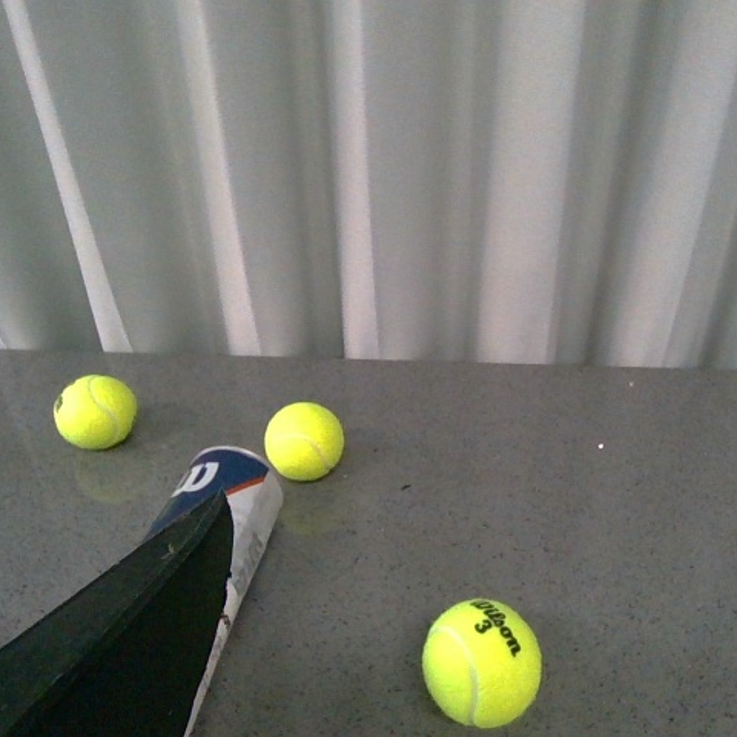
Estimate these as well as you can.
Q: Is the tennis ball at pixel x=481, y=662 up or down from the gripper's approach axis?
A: down
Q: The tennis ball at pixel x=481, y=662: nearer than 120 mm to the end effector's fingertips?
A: no
